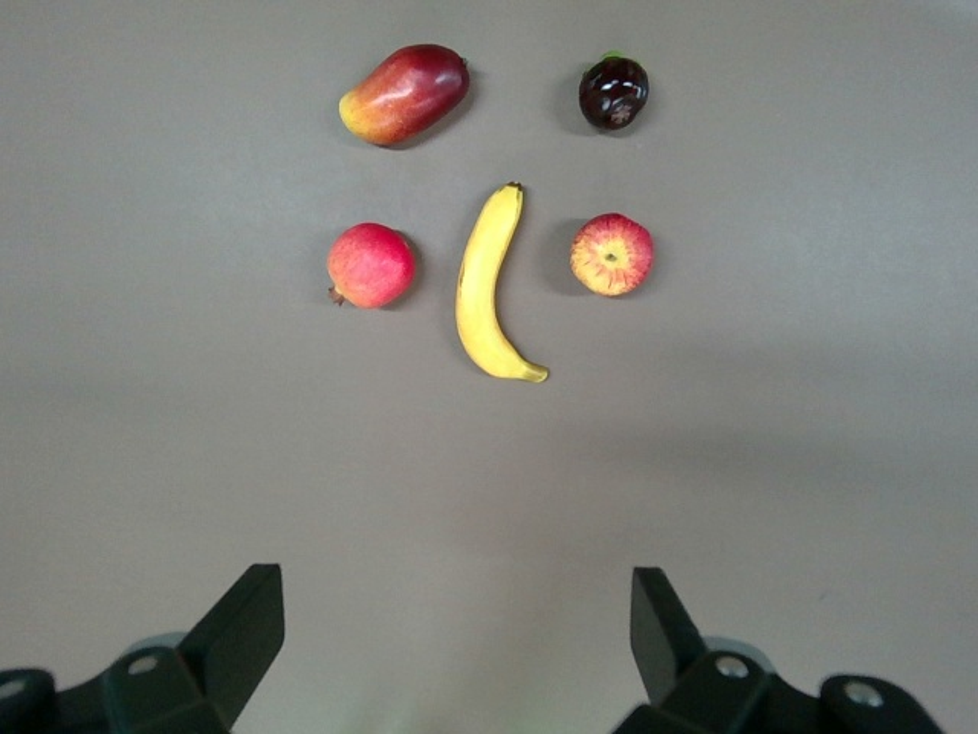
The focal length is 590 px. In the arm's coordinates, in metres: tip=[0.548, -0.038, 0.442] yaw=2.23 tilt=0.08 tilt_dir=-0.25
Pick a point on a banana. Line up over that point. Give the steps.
Banana: pixel (486, 344)
Going straight down, the gripper lands at: (510, 378)
Error right in the image ≈ -0.021 m
Error up in the image ≈ 0.035 m
Image right, in the arm's axes = (cos(yaw), sin(yaw)) = (cos(2.23), sin(2.23)) = (-0.612, 0.790)
Image up, in the arm's axes = (-sin(yaw), cos(yaw)) = (-0.790, -0.612)
Move = error right × image right + error up × image up = -0.021 × (-0.612, 0.790) + 0.035 × (-0.790, -0.612) = (-0.015, -0.038) m
Target = tip + move = (0.548, -0.038) + (-0.015, -0.038) = (0.533, -0.076) m
Length of the move = √((-0.015)² + (-0.038)²) = 0.041 m
Lined up before the move (within 0.02 m)? 0.041 ≥ 0.02, so no
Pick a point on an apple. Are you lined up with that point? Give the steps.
Apple: pixel (613, 251)
Going straight down, the gripper lands at: (510, 378)
Error right in the image ≈ 0.095 m
Error up in the image ≈ 0.118 m
Image right, in the arm's axes = (cos(yaw), sin(yaw)) = (cos(2.23), sin(2.23)) = (-0.612, 0.790)
Image up, in the arm's axes = (-sin(yaw), cos(yaw)) = (-0.790, -0.612)
Move = error right × image right + error up × image up = 0.095 × (-0.612, 0.790) + 0.118 × (-0.790, -0.612) = (-0.151, 0.003) m
Target = tip + move = (0.548, -0.038) + (-0.151, 0.003) = (0.397, -0.035) m
Length of the move = √((-0.151)² + 0.003²) = 0.151 m
Lined up (within 0.02 m)? 0.151 ≥ 0.02, so no
